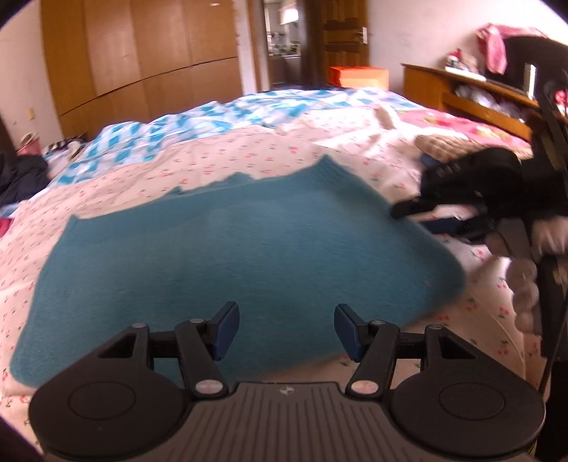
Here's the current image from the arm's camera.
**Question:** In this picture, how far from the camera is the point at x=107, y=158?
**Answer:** 63.0 centimetres

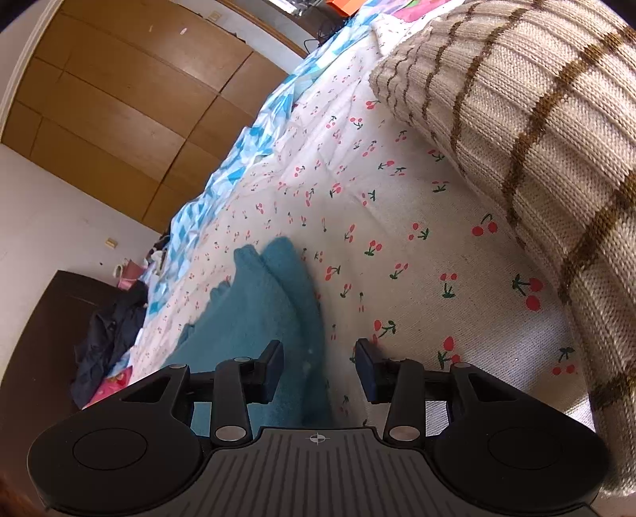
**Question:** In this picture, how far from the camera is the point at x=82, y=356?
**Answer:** 86.3 centimetres

